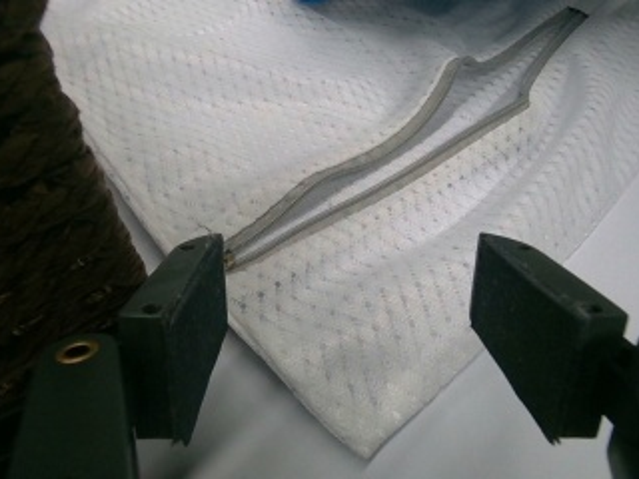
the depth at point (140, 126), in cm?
17.6 cm

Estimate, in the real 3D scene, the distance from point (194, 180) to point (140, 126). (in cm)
3.6 cm

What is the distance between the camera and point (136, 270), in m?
0.081 m

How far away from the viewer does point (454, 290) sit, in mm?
144 mm

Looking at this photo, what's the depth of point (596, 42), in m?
0.223 m

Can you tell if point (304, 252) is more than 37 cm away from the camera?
nope

